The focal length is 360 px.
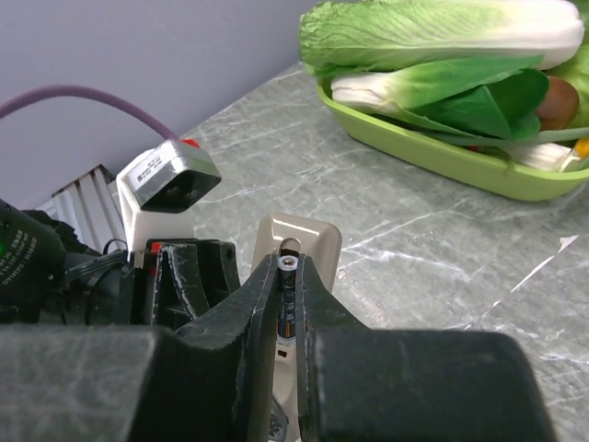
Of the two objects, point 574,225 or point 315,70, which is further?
point 315,70

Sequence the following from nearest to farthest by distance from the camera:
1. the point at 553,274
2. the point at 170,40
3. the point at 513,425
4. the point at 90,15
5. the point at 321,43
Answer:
the point at 513,425
the point at 553,274
the point at 321,43
the point at 90,15
the point at 170,40

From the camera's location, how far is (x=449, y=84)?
1.103 feet

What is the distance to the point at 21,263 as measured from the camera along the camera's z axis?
20.7 centimetres

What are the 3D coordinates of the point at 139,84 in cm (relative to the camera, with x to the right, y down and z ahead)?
(-25.7, -21.4, 57.0)

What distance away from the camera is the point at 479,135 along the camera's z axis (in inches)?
13.59

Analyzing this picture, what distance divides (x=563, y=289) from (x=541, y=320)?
0.04 metres

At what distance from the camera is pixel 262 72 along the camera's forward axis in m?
0.67

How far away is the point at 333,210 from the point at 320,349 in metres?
0.44

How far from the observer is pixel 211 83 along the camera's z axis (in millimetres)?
634

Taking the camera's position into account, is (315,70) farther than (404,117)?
Yes

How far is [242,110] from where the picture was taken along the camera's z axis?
24.42 inches

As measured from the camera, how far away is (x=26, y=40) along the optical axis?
1.519 ft

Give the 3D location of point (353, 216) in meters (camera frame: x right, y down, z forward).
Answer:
(0.066, -0.003, 0.458)

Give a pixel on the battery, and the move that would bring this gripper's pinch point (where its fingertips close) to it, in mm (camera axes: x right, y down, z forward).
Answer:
(287, 264), offset (0, -1, -12)

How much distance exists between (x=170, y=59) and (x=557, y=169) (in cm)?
54.8

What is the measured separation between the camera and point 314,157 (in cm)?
52.6

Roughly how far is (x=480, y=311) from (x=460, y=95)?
214 mm
